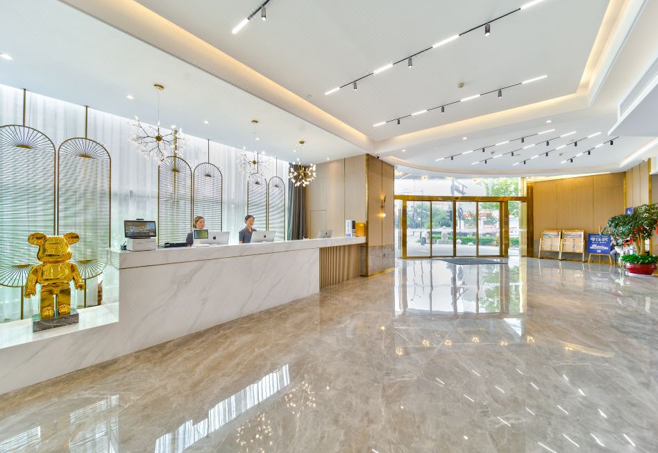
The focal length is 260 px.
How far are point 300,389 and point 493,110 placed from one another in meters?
6.45

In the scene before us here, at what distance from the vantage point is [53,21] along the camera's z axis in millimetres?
2869

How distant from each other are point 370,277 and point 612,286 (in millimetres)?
6028

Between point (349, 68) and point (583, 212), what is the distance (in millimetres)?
13108

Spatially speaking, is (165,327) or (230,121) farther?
(230,121)

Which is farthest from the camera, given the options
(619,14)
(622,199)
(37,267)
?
(622,199)

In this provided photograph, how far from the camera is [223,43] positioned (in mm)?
3585

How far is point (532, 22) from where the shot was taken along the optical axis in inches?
129

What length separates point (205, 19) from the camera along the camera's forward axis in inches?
124

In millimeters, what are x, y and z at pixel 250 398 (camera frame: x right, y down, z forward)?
(-700, 1535, 2325)

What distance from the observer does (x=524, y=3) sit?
9.85ft

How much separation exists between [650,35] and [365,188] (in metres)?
5.50

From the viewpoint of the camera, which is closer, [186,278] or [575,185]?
[186,278]

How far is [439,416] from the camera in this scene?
6.89ft

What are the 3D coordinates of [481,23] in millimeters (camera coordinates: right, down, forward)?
(1911, -2541, 3306)

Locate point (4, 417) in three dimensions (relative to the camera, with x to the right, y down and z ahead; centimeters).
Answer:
(-263, 155, 210)

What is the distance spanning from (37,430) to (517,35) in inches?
252

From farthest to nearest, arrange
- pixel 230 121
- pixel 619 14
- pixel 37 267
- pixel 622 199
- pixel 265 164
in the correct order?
pixel 622 199 > pixel 265 164 > pixel 230 121 > pixel 619 14 > pixel 37 267

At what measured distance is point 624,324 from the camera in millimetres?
4075

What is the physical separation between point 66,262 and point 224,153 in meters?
4.86

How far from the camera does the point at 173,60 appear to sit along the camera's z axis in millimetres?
3512

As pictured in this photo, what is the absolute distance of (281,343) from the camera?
3436mm

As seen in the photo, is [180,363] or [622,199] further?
[622,199]
